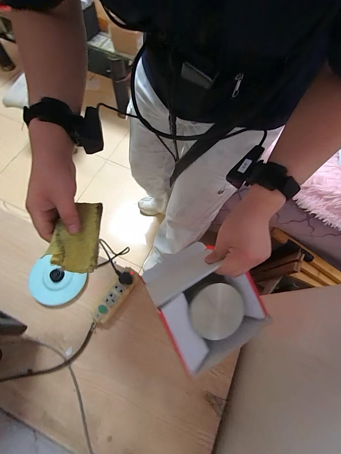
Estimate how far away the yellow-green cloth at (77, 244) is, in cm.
29.3
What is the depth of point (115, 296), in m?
0.549
